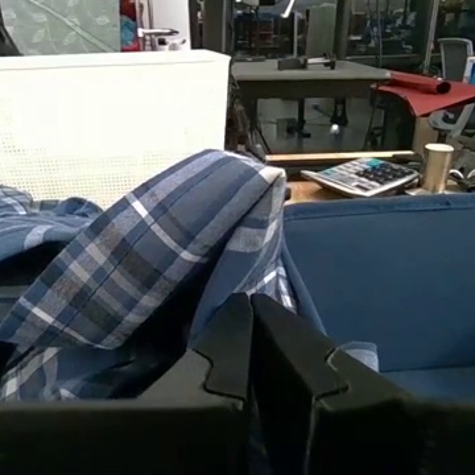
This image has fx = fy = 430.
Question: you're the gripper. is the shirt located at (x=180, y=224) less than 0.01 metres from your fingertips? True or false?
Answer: False.

